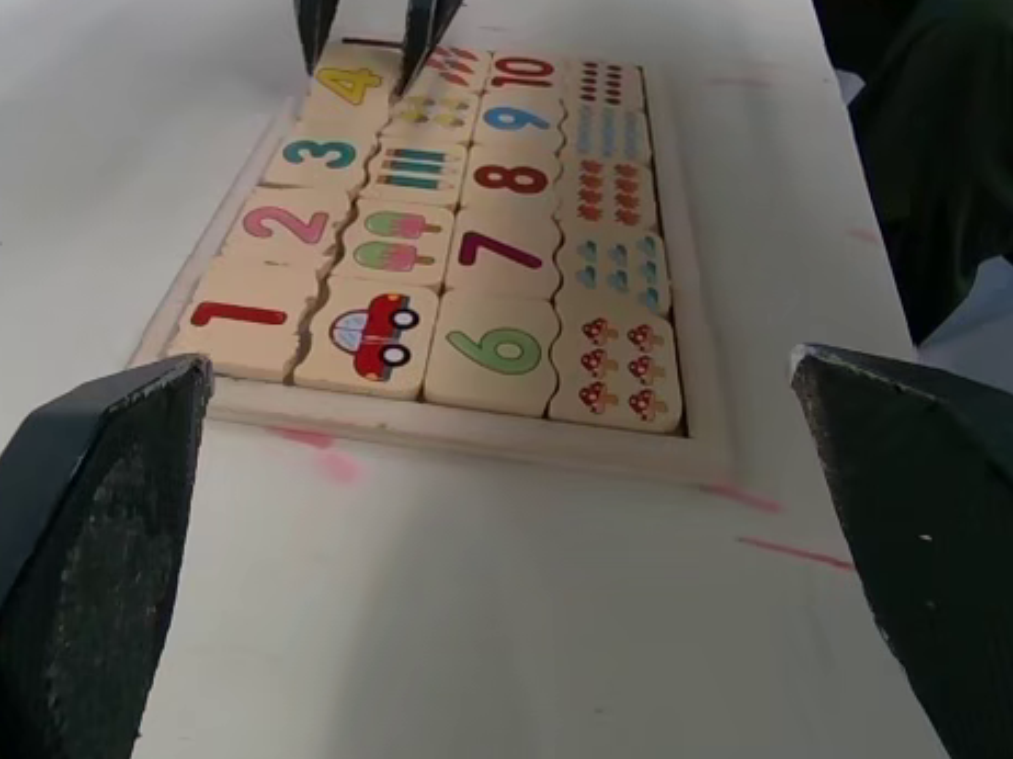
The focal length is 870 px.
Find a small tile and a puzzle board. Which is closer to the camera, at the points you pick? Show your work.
Small tile: pixel (490, 365), depth ≈ 19.4 cm
Puzzle board: pixel (454, 266), depth ≈ 22.2 cm
Comparison: 19.4 < 22.2
Closer to the camera: small tile
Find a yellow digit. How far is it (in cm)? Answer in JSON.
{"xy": [351, 86], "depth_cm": 30.0}
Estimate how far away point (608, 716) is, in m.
0.14
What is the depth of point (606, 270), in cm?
22.3
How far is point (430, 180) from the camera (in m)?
0.25
